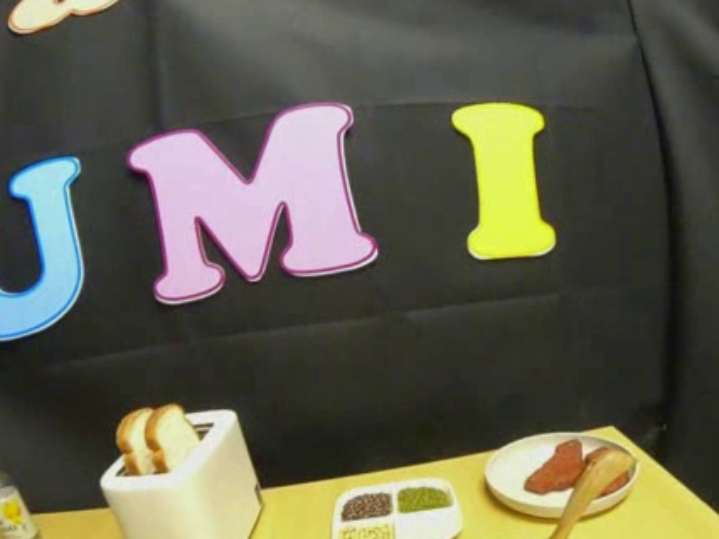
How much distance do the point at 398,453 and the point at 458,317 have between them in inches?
11.41

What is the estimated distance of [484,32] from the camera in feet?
3.034

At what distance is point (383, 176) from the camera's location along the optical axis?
882mm

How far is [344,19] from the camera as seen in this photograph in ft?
2.854

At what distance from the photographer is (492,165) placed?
0.922 m

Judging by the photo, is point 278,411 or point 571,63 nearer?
point 278,411

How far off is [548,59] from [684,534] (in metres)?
0.943

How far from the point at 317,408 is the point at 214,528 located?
354 mm

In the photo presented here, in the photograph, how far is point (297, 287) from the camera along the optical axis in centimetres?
85.4

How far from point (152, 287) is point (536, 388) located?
70.0 centimetres

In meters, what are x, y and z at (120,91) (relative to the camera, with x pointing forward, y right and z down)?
(0.791, -0.383, -0.356)

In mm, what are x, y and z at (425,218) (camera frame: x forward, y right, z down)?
(896, 108, -99)

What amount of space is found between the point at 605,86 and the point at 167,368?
1.020 m

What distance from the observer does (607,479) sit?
1.153 ft

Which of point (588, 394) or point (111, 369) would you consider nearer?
point (111, 369)

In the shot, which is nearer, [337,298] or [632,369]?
[337,298]

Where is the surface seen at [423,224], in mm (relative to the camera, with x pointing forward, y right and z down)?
(895, 105, -86)

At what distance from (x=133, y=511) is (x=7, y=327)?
0.467m

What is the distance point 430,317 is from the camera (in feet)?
2.941

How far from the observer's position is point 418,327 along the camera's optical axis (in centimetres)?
89.2

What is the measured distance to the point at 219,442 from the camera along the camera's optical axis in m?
0.607
